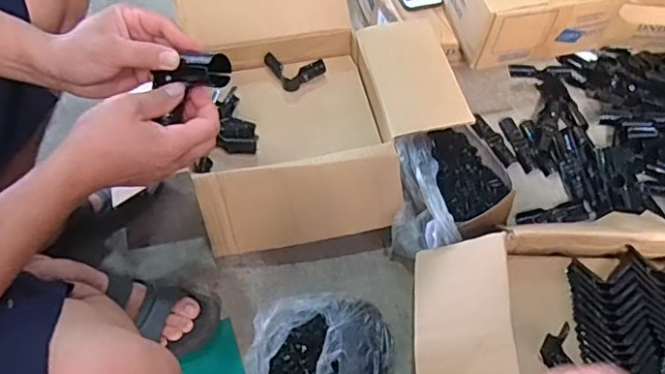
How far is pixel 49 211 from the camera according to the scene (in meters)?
0.48

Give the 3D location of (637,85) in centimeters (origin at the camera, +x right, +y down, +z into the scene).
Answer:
(58.7, -19.5, 102.9)

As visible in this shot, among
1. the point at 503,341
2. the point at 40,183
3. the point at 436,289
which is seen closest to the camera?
the point at 40,183

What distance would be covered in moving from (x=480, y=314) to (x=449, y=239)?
0.14m

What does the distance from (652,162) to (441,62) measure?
0.41 m

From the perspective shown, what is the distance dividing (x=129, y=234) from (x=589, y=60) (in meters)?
0.95

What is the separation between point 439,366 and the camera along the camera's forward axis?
0.69 m

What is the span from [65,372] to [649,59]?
1.12 meters

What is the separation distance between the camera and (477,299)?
2.282ft

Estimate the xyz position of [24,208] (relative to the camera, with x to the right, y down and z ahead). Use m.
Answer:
(-0.243, 0.018, 0.465)

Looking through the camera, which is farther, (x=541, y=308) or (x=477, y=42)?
(x=477, y=42)

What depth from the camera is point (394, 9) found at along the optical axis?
3.473ft

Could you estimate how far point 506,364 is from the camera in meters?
0.65

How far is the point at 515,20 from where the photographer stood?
0.90 meters

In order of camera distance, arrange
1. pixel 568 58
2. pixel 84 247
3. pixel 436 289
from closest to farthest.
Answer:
pixel 436 289, pixel 84 247, pixel 568 58

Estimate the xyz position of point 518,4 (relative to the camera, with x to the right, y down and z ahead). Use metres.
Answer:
(0.303, -0.296, 0.890)

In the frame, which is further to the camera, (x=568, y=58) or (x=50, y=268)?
(x=568, y=58)

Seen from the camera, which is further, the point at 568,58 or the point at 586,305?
the point at 568,58

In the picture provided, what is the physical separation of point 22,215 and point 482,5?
743mm

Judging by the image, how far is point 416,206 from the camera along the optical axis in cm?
86.0

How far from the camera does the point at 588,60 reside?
1.12 m

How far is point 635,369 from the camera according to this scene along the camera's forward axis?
2.133ft

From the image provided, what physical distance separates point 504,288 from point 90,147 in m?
0.50
